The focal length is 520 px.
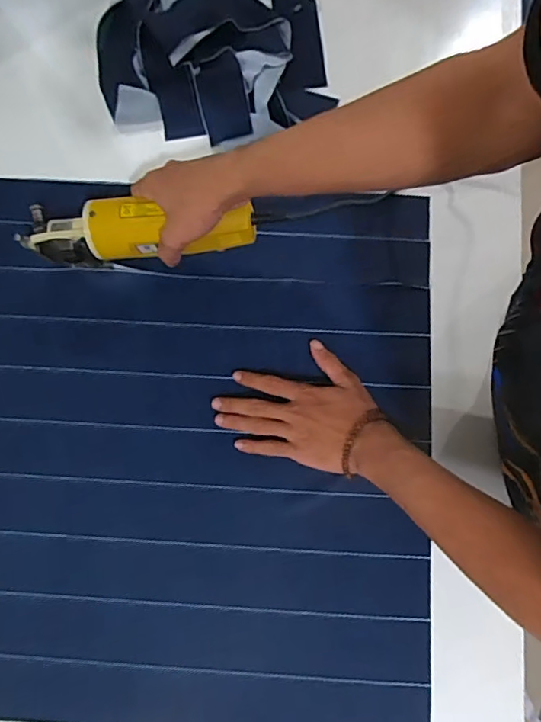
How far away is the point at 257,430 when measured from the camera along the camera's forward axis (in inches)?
21.77

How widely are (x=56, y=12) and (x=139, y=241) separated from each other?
421 millimetres

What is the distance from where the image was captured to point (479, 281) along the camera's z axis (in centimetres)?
62.7

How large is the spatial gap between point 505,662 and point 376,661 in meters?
0.603

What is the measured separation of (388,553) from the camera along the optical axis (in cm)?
51.8

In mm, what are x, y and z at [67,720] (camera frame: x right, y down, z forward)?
(-198, 354, 490)

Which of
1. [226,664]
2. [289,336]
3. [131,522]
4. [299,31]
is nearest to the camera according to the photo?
[226,664]

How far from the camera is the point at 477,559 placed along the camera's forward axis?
1.287 feet

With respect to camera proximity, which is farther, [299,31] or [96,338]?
[299,31]

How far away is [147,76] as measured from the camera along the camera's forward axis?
697mm

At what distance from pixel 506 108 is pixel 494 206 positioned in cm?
24.7

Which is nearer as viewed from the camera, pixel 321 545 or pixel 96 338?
pixel 321 545

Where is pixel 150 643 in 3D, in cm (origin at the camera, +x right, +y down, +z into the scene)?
(-11.7, 28.0, 49.6)

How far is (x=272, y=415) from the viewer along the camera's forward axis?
1.798 ft

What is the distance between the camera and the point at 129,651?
494 mm

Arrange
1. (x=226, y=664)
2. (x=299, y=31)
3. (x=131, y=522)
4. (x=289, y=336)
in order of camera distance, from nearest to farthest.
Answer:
(x=226, y=664), (x=131, y=522), (x=289, y=336), (x=299, y=31)

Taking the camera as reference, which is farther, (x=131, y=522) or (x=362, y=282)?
(x=362, y=282)

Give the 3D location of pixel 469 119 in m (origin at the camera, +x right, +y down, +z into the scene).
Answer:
(0.147, -0.174, 0.394)

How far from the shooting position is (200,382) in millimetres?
583

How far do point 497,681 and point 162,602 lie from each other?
0.749 meters

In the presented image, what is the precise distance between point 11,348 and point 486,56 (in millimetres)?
537

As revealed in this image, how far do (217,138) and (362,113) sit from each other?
0.931 feet

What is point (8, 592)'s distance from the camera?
523mm
